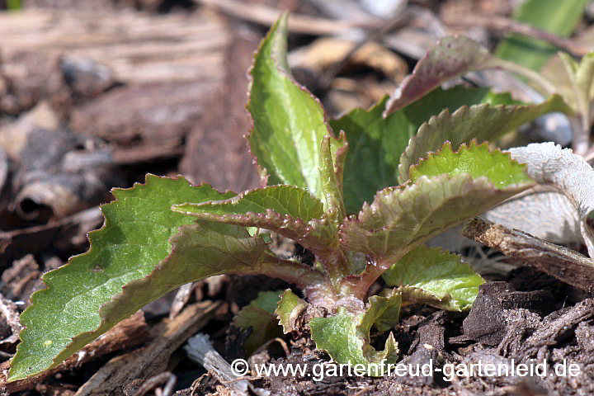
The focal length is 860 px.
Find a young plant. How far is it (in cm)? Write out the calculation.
Location: (302, 214)
Opposite edges: (21, 317), (562, 106)
Apparent size = √((562 - 21)² + (317 - 106)²) = 581 px
Real size ≈ 9.9 cm
Depth = focal length · real size / apparent size = 860 · 9.9 / 581 = 14.7 cm
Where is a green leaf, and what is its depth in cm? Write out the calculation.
Location: (104, 271)
Opposite edges: (10, 378), (186, 182)
Apparent size = √((186 - 10)² + (378 - 182)²) = 263 px
Real size ≈ 4.4 cm
Depth = focal length · real size / apparent size = 860 · 4.4 / 263 = 14.4 cm
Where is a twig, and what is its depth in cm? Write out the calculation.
Location: (518, 29)
Opposite edges: (444, 21), (587, 49)
Apparent size = √((587 - 444)² + (49 - 21)²) = 146 px
Real size ≈ 3.7 cm
Depth = focal length · real size / apparent size = 860 · 3.7 / 146 = 21.8 cm
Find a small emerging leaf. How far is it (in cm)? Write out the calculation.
Location: (431, 205)
Opposite edges: (344, 246), (517, 163)
Apparent size = √((517 - 344)² + (246 - 163)²) = 192 px
Real size ≈ 3.0 cm
Depth = focal length · real size / apparent size = 860 · 3.0 / 192 = 13.4 cm
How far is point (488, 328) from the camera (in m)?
0.145
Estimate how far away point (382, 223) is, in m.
0.138
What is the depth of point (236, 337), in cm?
16.0
